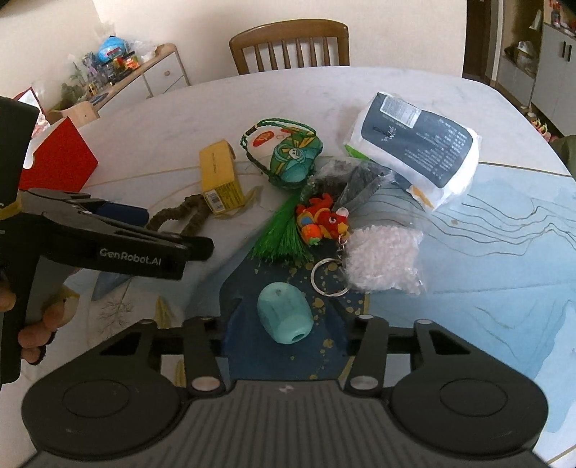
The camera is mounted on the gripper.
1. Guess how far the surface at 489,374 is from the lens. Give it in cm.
4.9
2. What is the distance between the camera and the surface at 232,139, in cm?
31.6
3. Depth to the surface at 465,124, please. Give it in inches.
10.6
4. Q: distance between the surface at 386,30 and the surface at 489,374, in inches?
47.8
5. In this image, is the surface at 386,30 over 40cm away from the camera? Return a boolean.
true
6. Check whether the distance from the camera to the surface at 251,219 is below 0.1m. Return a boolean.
false
